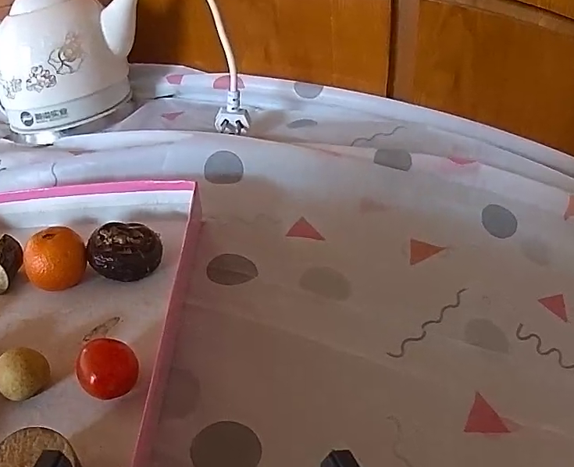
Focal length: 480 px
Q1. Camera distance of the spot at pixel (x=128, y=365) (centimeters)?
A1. I'd say 20.0 cm.

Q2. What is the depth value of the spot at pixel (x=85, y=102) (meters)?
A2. It's 0.470 m away.

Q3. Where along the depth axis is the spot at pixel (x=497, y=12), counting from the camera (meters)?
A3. That's 0.416 m.

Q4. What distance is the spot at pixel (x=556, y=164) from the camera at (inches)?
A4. Approximately 17.3 in.

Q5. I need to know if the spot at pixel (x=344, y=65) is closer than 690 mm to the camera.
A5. yep

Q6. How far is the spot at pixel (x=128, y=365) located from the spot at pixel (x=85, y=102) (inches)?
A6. That's roughly 14.4 in.

